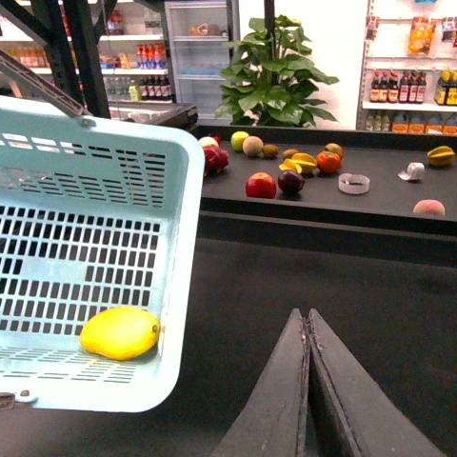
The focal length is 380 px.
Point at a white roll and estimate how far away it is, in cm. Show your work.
Position in the image: (352, 183)
Edges: (338, 183), (369, 186)
Apparent size = sqrt((369 - 338)^2 + (186 - 183)^2) = 31 px
Physical size ≈ 9.9 cm
Distance = focal length * physical size / apparent size = 380 * 9.9 / 31 = 121.4 cm
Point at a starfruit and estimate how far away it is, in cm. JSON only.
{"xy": [441, 154], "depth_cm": 135.7}
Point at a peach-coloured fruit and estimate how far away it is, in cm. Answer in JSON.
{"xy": [429, 206], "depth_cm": 102.1}
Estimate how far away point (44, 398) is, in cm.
32.2
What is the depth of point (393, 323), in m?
0.71
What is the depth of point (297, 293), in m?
0.79
